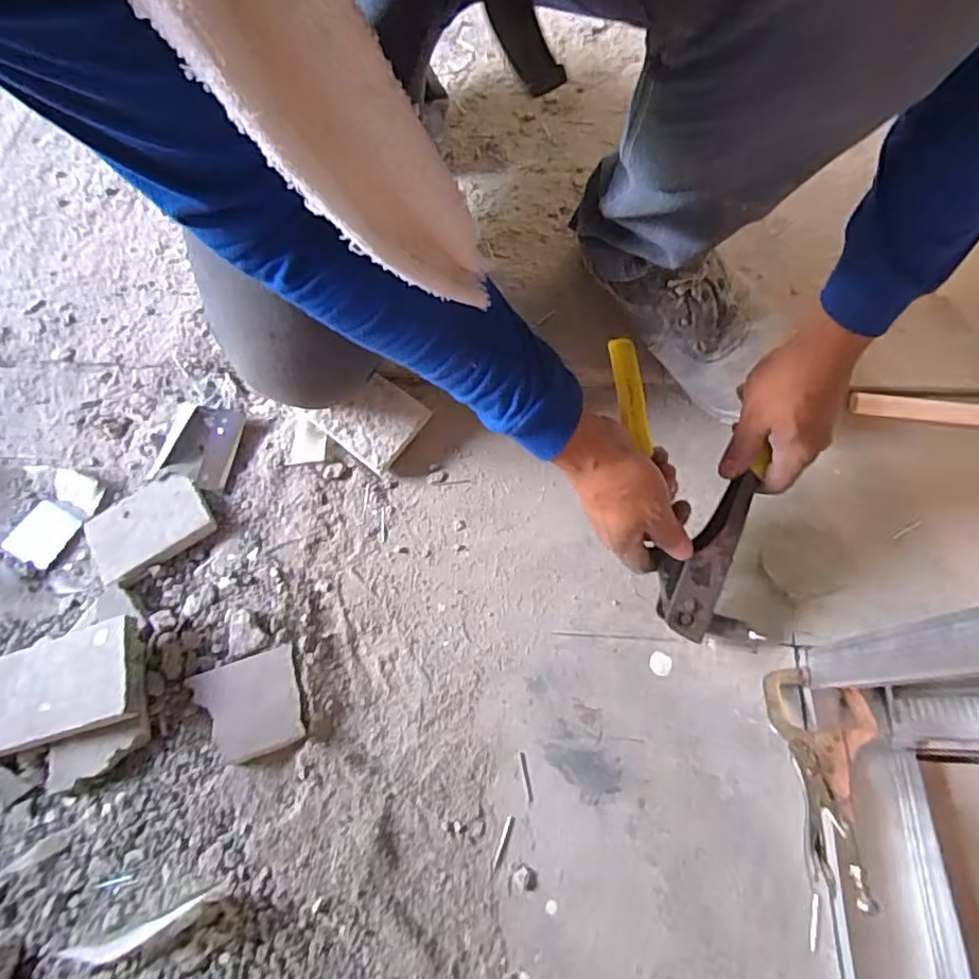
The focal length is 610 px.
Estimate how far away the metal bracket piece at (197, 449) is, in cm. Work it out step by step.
Endpoints: (220, 408), (197, 488)
Real size ≈ 8.3 cm
Apparent size = sqrt((220 - 197)^2 + (488 - 408)^2) = 83 px
Distance from the camera = focal length * real size / apparent size = 610 * 8.3 / 83 = 61.0 cm
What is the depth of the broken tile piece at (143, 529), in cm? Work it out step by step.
Endpoints: (91, 561), (203, 496)
Real size ≈ 12.1 cm
Apparent size = sqrt((203 - 91)^2 + (561 - 496)^2) = 129 px
Distance from the camera = focal length * real size / apparent size = 610 * 12.1 / 129 = 57.2 cm
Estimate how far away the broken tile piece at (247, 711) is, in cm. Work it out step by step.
Endpoints: (193, 700), (295, 664)
Real size ≈ 8.8 cm
Apparent size = sqrt((295 - 193)^2 + (700 - 664)^2) = 108 px
Distance from the camera = focal length * real size / apparent size = 610 * 8.8 / 108 = 49.7 cm
